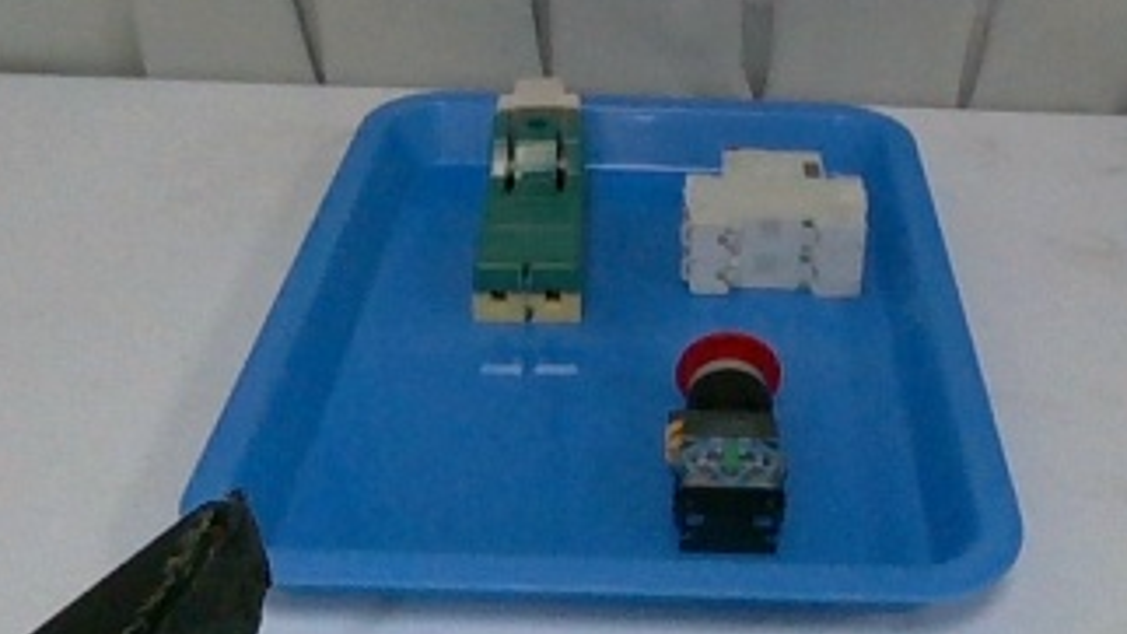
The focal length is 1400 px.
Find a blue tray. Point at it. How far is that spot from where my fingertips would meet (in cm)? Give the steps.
Where the fingertips would meet: at (804, 515), depth ≈ 10.2 cm
Blue tray: at (421, 446), depth ≈ 50.8 cm
Forward = object depth - fingertip depth = 50.8 - 10.2 = 40.6 cm
Right of the fingertips ≈ -10.3 cm
Down from the fingertips ≈ 6.1 cm
Total distance = sqrt(forward^2 + right^2 + down^2) = sqrt(40.6^2 + (-10.3)^2 + 6.1^2) = 42.3 cm
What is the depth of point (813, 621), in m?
0.44
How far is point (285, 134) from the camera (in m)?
0.71
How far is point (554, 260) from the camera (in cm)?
56.2
